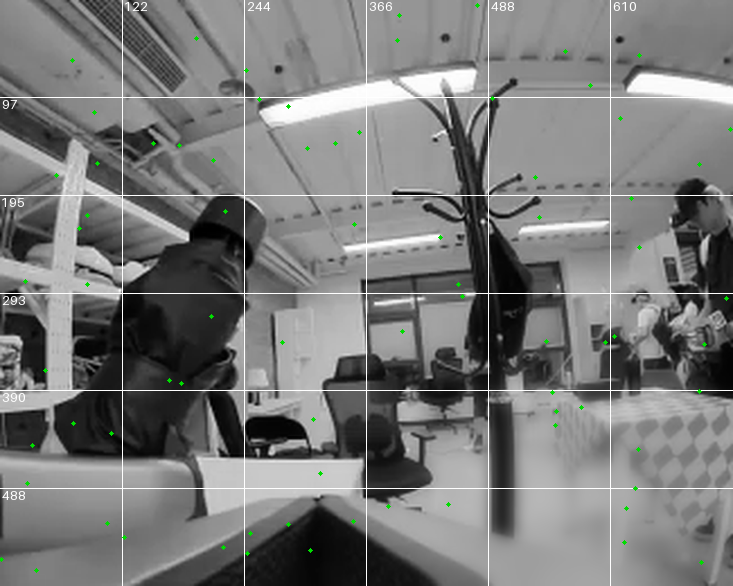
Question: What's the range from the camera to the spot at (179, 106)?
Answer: 2.11 m.

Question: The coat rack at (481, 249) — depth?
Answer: 0.72 m.

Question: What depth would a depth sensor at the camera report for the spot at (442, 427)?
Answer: 4.70 m.

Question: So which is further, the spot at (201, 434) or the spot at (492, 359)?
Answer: The spot at (201, 434).

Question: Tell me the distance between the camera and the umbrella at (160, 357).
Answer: 0.12 m.

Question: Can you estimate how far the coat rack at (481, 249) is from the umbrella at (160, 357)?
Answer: 0.69 m.

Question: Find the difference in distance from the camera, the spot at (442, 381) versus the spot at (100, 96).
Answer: 3.41 m.

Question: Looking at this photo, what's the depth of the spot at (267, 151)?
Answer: 2.84 m.

